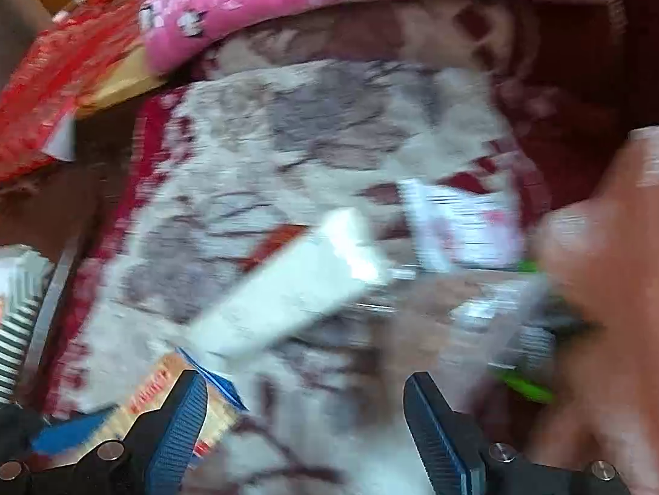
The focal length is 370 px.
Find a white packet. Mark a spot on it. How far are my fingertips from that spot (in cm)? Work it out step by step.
Where the fingertips would meet: at (306, 382), depth ≈ 12.9 cm
White packet: at (291, 285), depth ≈ 20.0 cm
Forward = object depth − fingertip depth = 20.0 − 12.9 = 7.1 cm
Right of the fingertips ≈ -0.7 cm
Down from the fingertips ≈ -3.4 cm
Distance = √(forward² + right² + down²) = √(7.1² + (-0.7)² + (-3.4)²) = 7.9 cm
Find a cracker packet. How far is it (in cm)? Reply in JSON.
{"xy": [146, 394], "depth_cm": 17.6}
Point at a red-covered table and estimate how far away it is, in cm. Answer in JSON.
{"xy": [37, 102], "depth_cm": 74.9}
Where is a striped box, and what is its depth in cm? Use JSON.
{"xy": [1, 321], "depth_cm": 28.1}
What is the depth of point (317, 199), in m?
0.27
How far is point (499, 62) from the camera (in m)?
0.26
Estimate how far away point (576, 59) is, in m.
0.22
